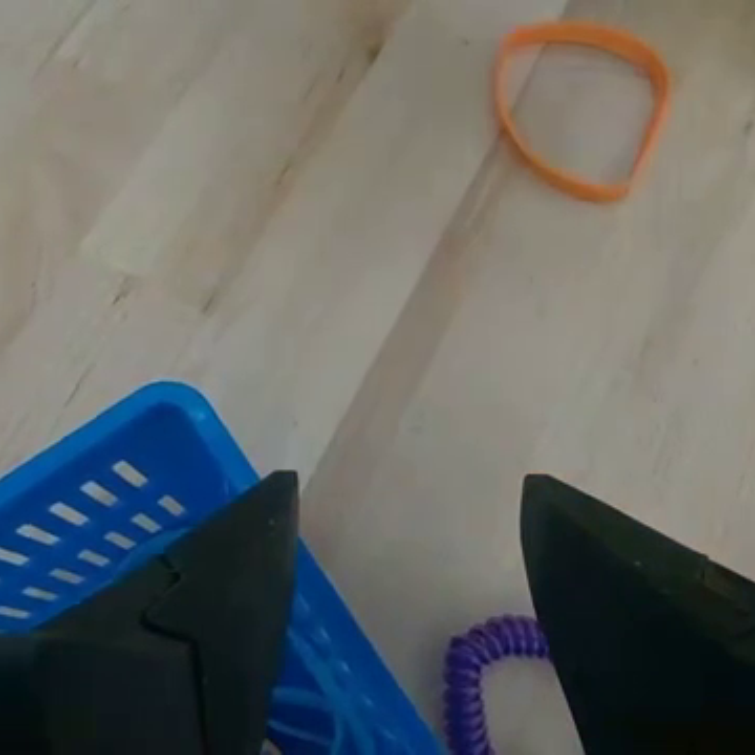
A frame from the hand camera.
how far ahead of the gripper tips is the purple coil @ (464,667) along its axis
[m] 0.033 m or so.
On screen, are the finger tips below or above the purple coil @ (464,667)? The finger tips appear above the purple coil @ (464,667) in the image.
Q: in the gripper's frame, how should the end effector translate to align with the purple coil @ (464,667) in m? 0.015 m to the right and 0.066 m down, roughly.
